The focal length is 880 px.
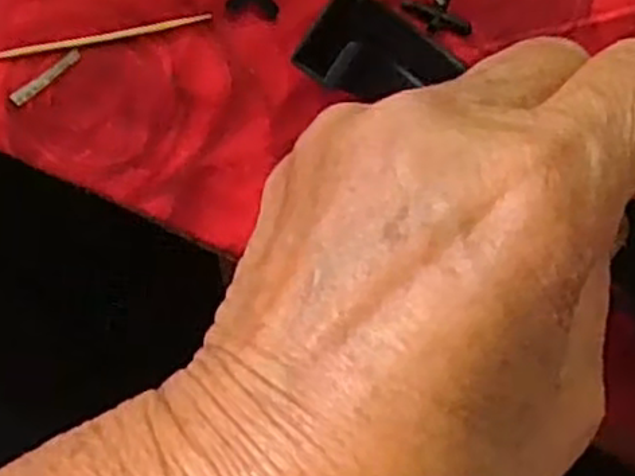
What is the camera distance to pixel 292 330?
15.7 cm

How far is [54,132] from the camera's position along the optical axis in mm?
238

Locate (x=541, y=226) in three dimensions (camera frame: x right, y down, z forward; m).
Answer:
(0.036, -0.002, 0.145)

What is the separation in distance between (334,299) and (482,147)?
36 millimetres

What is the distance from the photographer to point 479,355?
14.8cm

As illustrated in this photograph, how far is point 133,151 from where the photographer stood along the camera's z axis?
24.0cm

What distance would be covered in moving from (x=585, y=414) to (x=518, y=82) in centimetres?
6.7

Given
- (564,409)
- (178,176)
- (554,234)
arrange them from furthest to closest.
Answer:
1. (178,176)
2. (564,409)
3. (554,234)

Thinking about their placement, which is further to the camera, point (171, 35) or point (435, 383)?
point (171, 35)

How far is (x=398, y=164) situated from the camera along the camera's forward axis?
15.4 centimetres

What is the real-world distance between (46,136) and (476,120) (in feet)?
0.432

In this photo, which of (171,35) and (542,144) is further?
(171,35)

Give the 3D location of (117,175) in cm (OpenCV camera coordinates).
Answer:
(-5.5, -1.7, 23.8)

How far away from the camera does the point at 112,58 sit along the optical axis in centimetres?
24.2

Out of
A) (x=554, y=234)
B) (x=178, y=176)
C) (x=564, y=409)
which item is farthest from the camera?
(x=178, y=176)

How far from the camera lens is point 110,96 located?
24.1 cm

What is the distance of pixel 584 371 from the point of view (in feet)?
0.575

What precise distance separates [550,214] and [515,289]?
0.013 m

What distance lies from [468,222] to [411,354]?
0.079 ft

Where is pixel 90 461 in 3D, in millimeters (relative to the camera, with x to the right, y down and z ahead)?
(-41, 41, 158)

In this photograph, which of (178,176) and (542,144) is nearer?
(542,144)

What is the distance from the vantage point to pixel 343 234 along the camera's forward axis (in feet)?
0.512

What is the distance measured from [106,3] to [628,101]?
14.3cm
